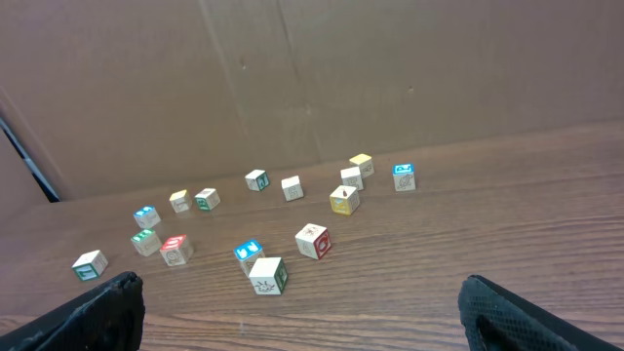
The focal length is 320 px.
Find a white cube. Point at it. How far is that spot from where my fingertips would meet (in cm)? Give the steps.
Where the fingertips would meet: at (308, 290), depth ≈ 9.5 cm
White cube: at (90, 266), depth ≈ 47.3 cm
Forward = object depth - fingertip depth = 47.3 - 9.5 = 37.8 cm
Right of the fingertips ≈ -33.1 cm
Down from the fingertips ≈ 10.5 cm
Total distance = √(forward² + right² + down²) = √(37.8² + (-33.1)² + 10.5²) = 51.3 cm
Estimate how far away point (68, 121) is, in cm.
81.1
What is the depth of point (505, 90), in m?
0.524
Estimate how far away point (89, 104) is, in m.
0.762
